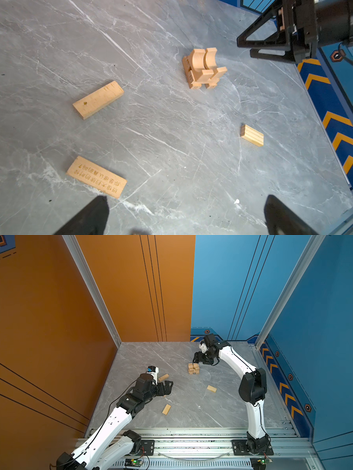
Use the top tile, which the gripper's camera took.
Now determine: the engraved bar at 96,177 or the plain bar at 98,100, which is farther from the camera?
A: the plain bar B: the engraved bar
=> A
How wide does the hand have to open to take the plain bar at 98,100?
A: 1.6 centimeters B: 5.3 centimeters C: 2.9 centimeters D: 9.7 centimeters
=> C
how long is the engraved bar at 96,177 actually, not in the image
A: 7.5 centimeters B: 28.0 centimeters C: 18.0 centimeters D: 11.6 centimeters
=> A
